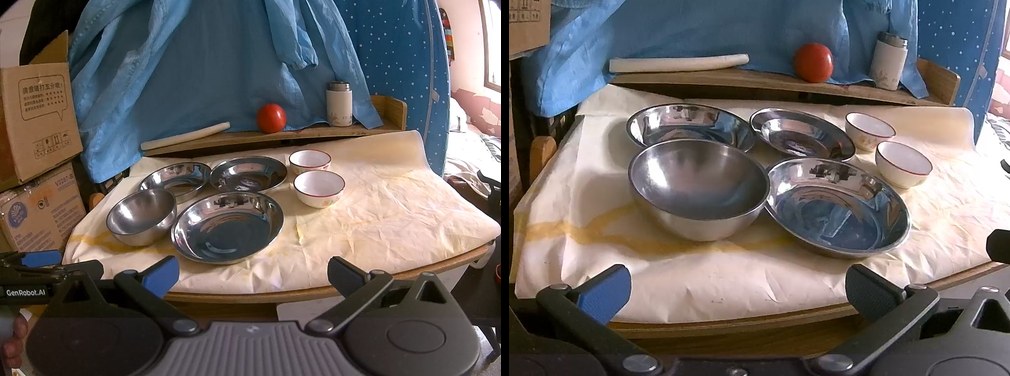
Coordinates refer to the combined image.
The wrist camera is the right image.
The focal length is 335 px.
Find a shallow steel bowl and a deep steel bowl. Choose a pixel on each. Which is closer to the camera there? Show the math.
Shallow steel bowl: at (690, 129), depth ≈ 46.3 cm
Deep steel bowl: at (697, 188), depth ≈ 31.3 cm
Depths: 31.3 < 46.3
Answer: deep steel bowl
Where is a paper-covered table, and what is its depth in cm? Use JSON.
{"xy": [663, 273], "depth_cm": 24.5}
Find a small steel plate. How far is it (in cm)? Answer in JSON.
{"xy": [801, 137], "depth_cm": 50.6}
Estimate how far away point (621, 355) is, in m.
0.06
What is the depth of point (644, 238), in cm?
27.8
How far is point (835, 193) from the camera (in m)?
0.36
